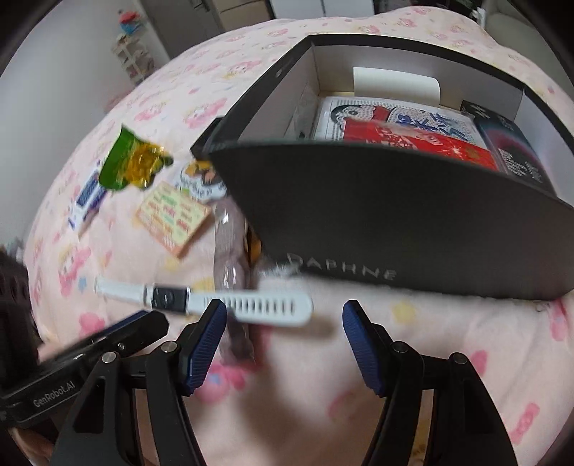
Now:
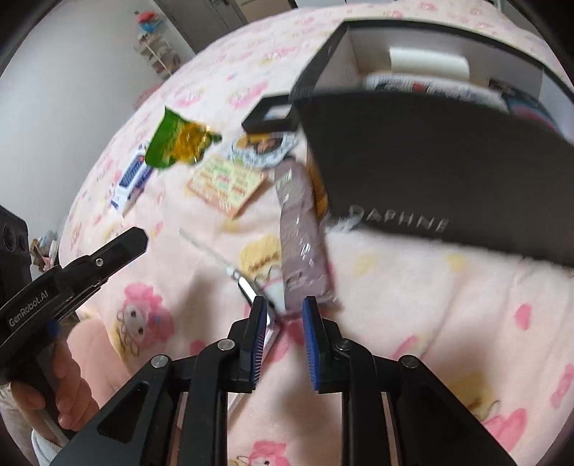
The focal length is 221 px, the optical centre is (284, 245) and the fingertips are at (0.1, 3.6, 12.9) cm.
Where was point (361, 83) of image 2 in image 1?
[318, 106]
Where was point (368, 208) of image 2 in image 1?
[306, 257]
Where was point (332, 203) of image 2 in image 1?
[266, 250]
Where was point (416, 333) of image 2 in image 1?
[354, 389]
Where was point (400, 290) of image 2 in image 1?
[338, 342]
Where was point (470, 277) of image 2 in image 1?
[419, 327]
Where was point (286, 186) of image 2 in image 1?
[221, 228]
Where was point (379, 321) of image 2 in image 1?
[314, 376]
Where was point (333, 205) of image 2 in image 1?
[268, 251]
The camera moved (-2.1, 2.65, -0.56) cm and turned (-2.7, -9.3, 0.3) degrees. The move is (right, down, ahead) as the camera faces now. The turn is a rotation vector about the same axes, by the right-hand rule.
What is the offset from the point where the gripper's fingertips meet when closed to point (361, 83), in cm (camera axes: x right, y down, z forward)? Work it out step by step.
Match in image 1: (318, 106)
Lens distortion: too large to triangulate
Depth ≈ 17.7 cm
Right of the camera ≈ 8.2 cm
Down from the camera ≈ -17.2 cm
Offset = (right, down, depth) - fingertips = (8.2, -17.2, 17.7) - (0.1, 3.6, 12.9) = (8.1, -20.8, 4.8) cm
Would the fingertips close on that exact spot? no
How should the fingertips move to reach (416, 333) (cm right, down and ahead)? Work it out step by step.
Match in image 1: (354, 389)
Lens distortion: too large to triangulate
Depth ≈ 11.1 cm
Right of the camera ≈ 8.2 cm
Down from the camera ≈ 5.5 cm
Offset = (right, down, depth) - fingertips = (8.2, 5.5, 11.1) - (0.1, 3.6, 12.9) = (8.1, 1.9, -1.8) cm
Would the fingertips close on that exact spot? no
